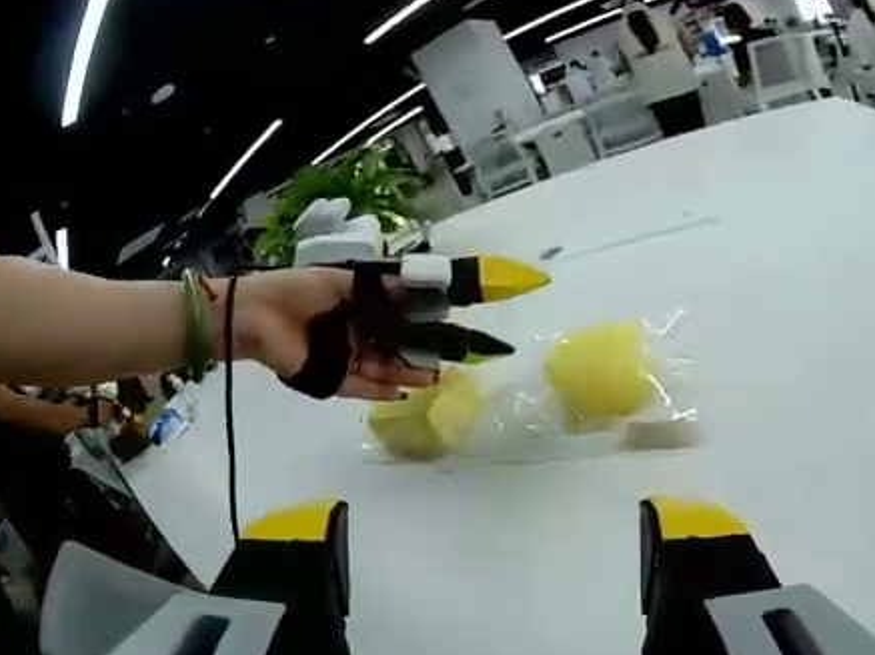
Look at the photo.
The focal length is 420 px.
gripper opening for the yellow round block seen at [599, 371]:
7.2 centimetres
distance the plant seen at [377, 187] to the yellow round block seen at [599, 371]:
71.6 centimetres
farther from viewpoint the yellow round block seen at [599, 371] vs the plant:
the plant
